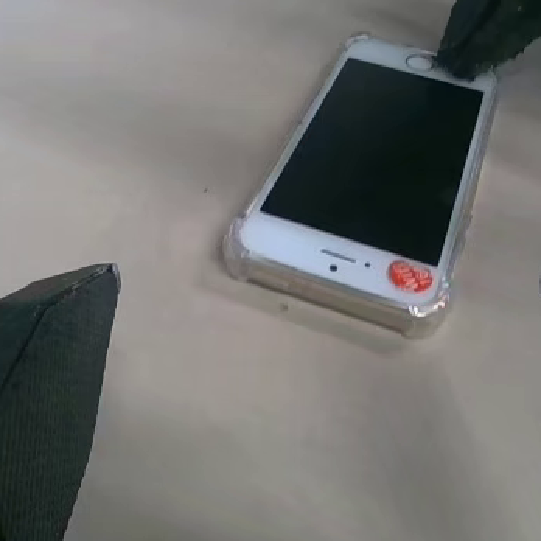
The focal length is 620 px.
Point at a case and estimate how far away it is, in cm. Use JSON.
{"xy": [417, 321], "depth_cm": 13.9}
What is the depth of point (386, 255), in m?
0.152
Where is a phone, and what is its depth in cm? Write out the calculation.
Position in the image: (355, 224)
Opposite edges: (286, 149), (470, 210)
Span in the image = sqrt((470 - 286)**2 + (210 - 149)**2) = 194 px
Real span ~ 5.4 cm
Depth = focal length * real span / span in the image = 620 * 5.4 / 194 = 17.3 cm
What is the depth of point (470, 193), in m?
0.173
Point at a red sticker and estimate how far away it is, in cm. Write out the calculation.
Position in the image: (412, 279)
Opposite edges: (389, 270), (431, 285)
Span in the image = sqrt((431 - 389)**2 + (285 - 270)**2) = 45 px
Real span ~ 1.1 cm
Depth = focal length * real span / span in the image = 620 * 1.1 / 45 = 15.2 cm
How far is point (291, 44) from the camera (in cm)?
22.3
